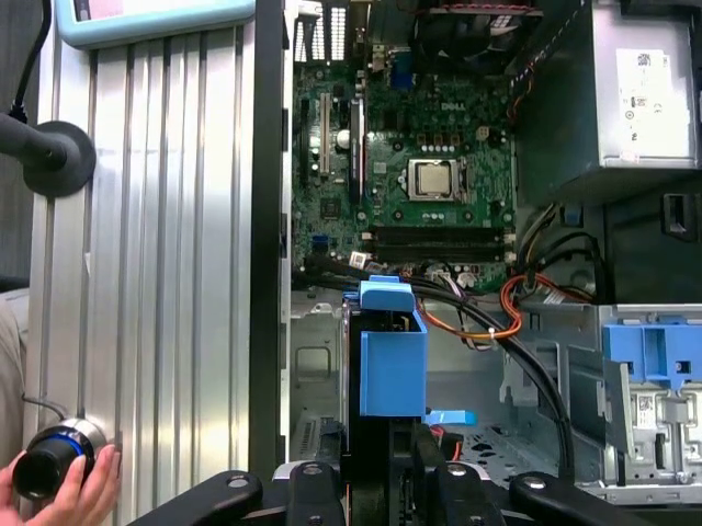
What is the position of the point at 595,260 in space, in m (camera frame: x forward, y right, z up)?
(0.468, 0.265, 0.008)

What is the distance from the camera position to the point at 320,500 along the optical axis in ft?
0.316

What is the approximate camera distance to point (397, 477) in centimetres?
13.2

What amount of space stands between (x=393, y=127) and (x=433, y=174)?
67mm

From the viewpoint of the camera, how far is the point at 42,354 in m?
0.448

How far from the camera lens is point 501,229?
452 mm

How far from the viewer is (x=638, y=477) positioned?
30.7 centimetres

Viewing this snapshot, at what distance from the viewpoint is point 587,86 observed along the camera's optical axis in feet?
1.116

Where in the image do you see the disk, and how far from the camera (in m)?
(392, 363), 0.128 m

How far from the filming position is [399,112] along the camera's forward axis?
46.6 cm

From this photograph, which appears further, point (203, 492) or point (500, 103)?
point (500, 103)

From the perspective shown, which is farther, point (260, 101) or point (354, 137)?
point (354, 137)

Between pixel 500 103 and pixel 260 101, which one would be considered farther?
pixel 500 103

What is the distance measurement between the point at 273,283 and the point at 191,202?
0.226m

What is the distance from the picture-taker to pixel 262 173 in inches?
11.72

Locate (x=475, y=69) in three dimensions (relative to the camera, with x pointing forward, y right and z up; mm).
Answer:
(414, 119, 191)

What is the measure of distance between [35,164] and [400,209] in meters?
0.375

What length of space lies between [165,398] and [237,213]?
0.684 feet
